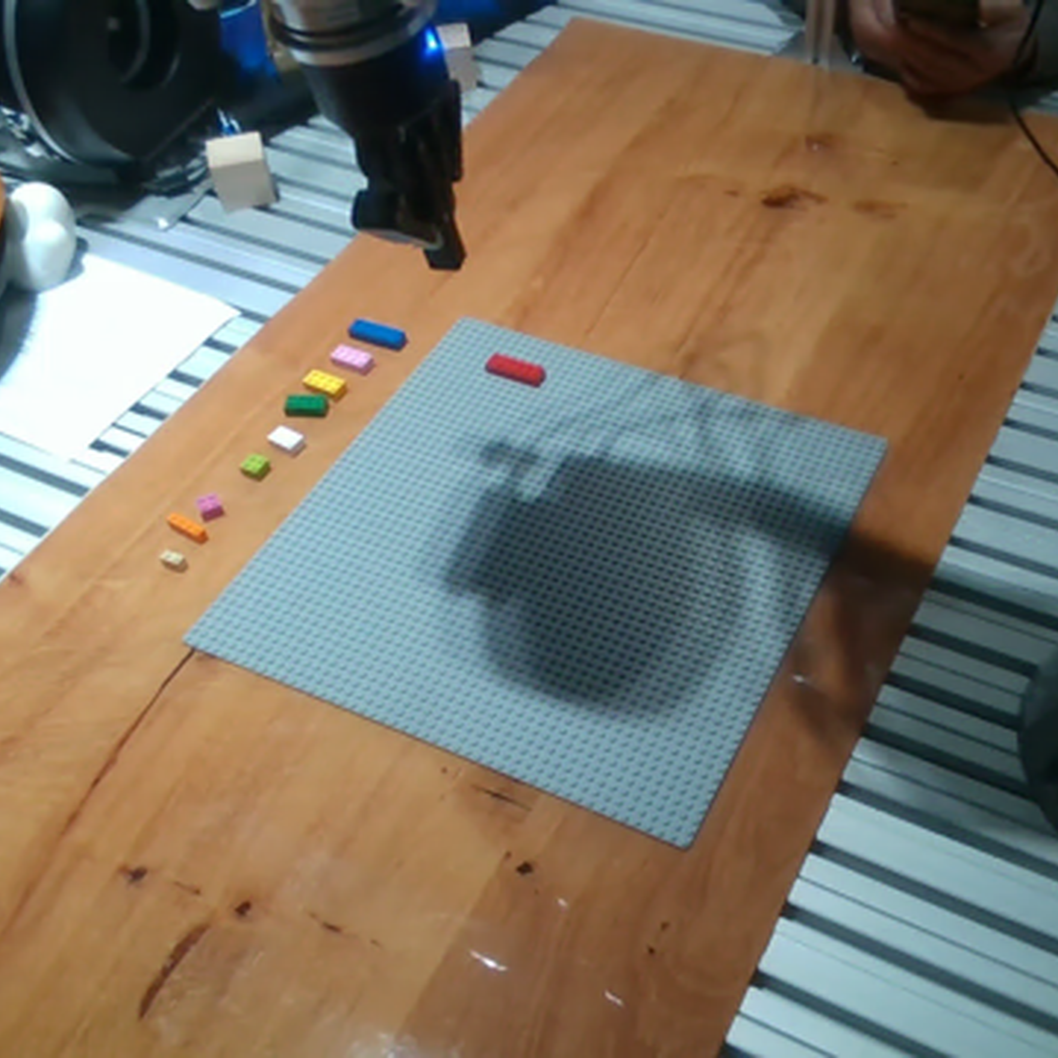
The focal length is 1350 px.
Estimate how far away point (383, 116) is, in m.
0.72
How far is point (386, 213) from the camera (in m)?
0.74
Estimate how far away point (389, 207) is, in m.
0.74
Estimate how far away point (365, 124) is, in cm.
72.3
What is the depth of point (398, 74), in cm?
70.4
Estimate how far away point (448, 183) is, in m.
0.81
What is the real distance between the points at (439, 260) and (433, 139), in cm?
7.6
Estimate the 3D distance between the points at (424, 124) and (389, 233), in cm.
6.6
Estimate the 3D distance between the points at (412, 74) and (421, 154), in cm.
5.6
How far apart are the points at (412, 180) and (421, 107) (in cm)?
5.4
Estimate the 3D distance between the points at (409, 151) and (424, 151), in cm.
0.9
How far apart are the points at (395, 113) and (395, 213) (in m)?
0.06
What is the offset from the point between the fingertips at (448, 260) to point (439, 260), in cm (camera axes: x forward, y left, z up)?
-2.5, 0.2, -0.5
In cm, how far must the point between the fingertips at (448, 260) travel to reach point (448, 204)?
3.8
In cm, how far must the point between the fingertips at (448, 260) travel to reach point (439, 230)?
4.5
